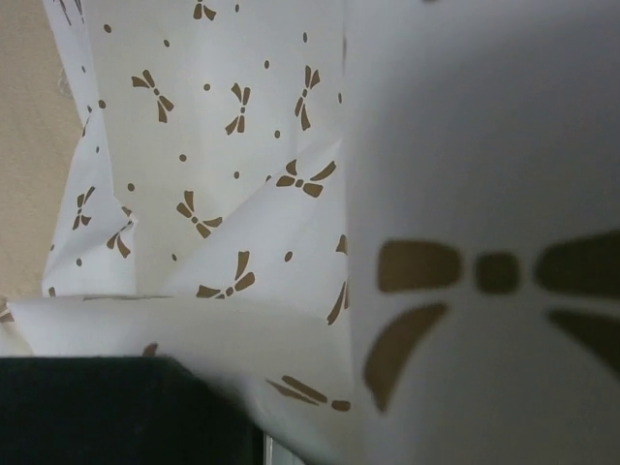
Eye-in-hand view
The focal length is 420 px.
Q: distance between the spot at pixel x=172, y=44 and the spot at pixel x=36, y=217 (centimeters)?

11.1

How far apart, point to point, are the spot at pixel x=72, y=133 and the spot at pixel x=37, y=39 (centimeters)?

5.0

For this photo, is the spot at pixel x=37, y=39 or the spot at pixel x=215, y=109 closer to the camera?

spot at pixel x=215, y=109

